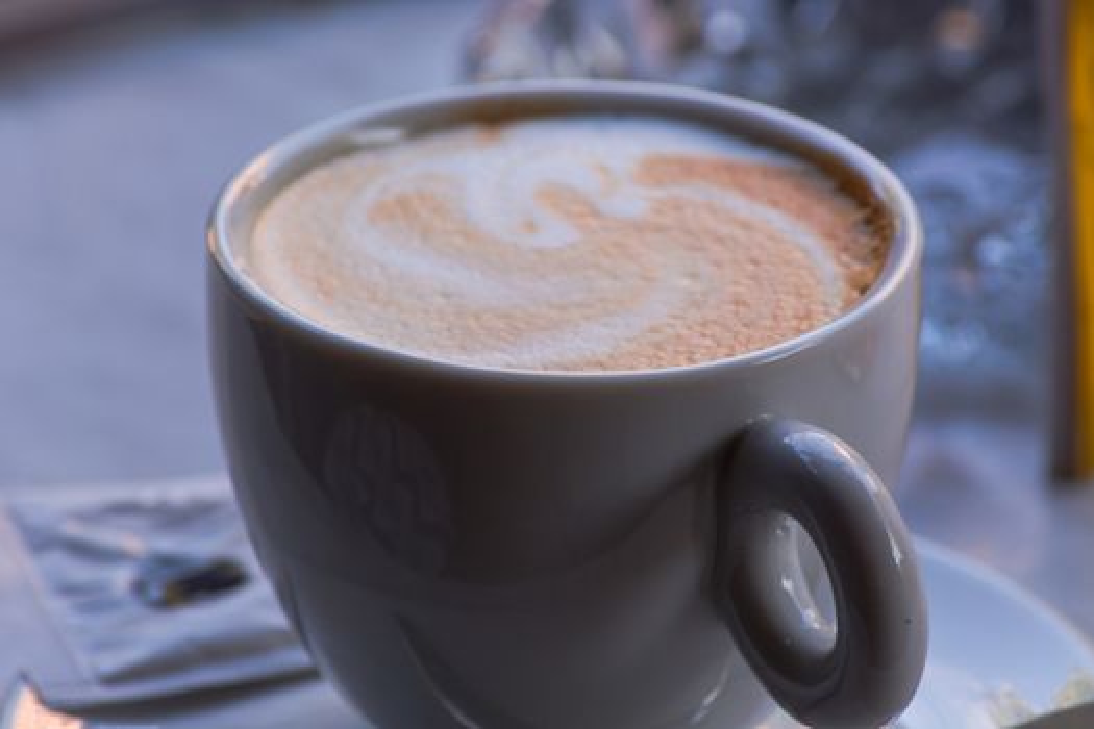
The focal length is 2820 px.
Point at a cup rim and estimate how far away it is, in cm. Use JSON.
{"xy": [557, 92], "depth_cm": 38.1}
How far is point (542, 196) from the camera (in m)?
0.358
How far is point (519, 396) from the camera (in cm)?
30.6
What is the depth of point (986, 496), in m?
0.429
